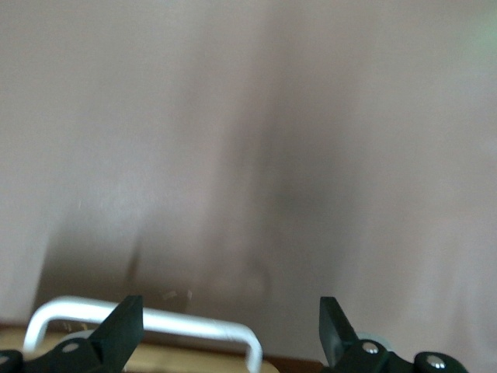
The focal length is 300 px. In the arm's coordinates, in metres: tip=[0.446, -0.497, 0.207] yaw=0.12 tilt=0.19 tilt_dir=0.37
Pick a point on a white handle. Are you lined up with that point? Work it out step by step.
White handle: pixel (76, 308)
Spot straight below the gripper: (210, 233)
Gap right in the picture ~ -0.109 m
Gap up in the picture ~ -0.029 m
Picture right, in the arm's axes = (cos(yaw), sin(yaw)) = (cos(0.12), sin(0.12)) = (0.993, 0.120)
Picture up, in the arm's axes = (-sin(yaw), cos(yaw)) = (-0.120, 0.993)
Move = gap right * picture right + gap up * picture up = -0.109 * (0.993, 0.120) + (-0.029) * (-0.120, 0.993) = (-0.105, -0.042) m
Target = tip + move = (0.446, -0.497) + (-0.105, -0.042) = (0.341, -0.539) m
Distance to move = sqrt((-0.105)**2 + (-0.042)**2) = 0.113 m
Lined up (within 0.02 m)? 0.113 >= 0.02, so no
